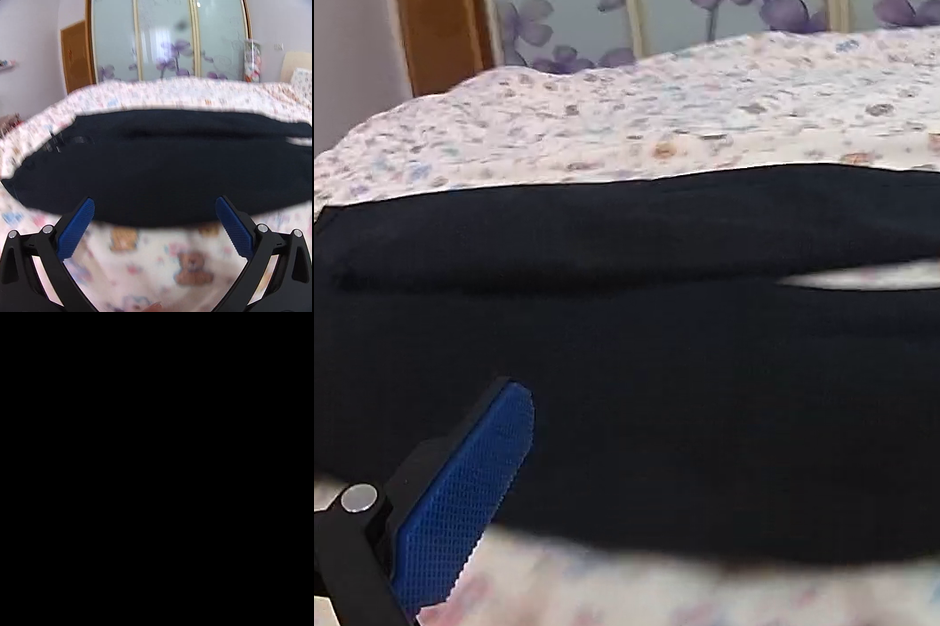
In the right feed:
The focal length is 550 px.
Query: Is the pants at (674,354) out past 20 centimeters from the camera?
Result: Yes.
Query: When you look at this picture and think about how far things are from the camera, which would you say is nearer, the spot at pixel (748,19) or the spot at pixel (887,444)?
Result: The spot at pixel (887,444) sits closer.
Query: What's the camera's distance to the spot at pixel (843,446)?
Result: It's roughly 21.1 centimeters from the lens.
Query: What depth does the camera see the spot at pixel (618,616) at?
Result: Close to 16.8 centimeters.
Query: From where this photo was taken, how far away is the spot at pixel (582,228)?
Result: The camera is 42.3 centimeters from the spot at pixel (582,228).
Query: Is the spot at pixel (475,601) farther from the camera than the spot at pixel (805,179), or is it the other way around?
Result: The spot at pixel (805,179) is deeper.
